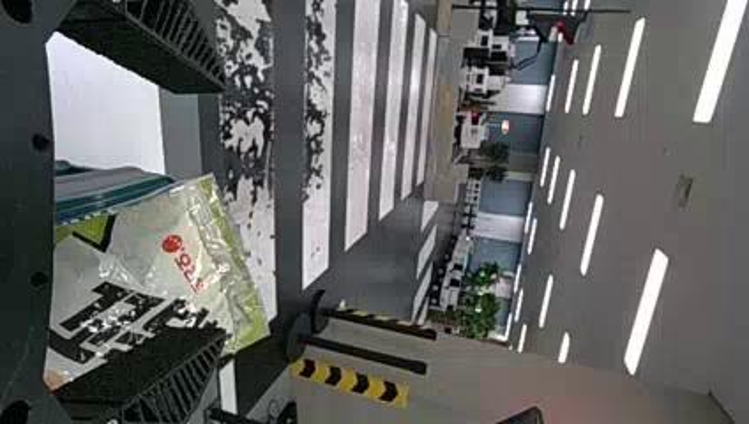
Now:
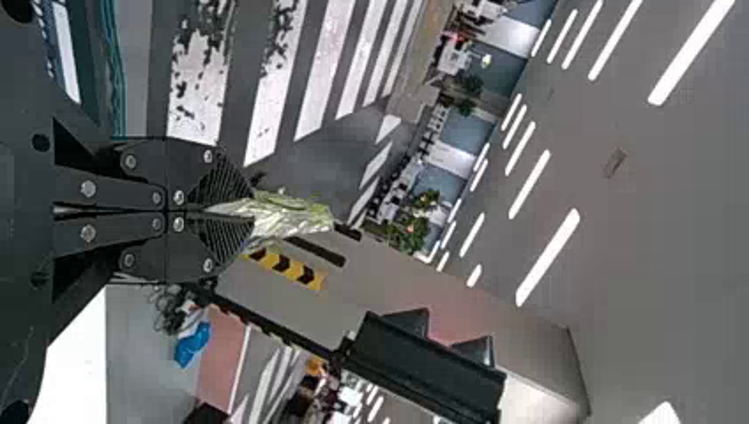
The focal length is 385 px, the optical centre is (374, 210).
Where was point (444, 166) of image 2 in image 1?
[493, 236]
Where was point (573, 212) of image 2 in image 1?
[658, 254]
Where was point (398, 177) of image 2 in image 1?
[451, 258]
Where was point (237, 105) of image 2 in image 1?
[287, 233]
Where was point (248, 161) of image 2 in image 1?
[306, 283]
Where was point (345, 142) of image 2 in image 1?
[393, 238]
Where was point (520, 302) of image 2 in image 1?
[633, 369]
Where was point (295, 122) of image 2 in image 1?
[343, 233]
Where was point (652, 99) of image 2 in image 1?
[698, 118]
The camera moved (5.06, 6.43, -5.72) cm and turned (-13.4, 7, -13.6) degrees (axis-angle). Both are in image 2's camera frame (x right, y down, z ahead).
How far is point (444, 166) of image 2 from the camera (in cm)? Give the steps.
Match in image 1: (493, 236)
Lens distortion: small
Corrected for the turn = (493, 236) rotated by (13.4, -7, 13.6) degrees = (445, 168)
Parallax in y = 168 − 166 = 2 px, too small to triangulate
Estimated depth ≈ 1406.9 cm
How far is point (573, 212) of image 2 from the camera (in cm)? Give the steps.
Match in image 1: (658, 254)
Lens distortion: small
Corrected for the turn = (658, 254) rotated by (13.4, -7, 13.6) degrees = (581, 219)
Parallax in x = 581 − 573 = 8 px, too small to triangulate
Estimated depth ≈ 396.1 cm
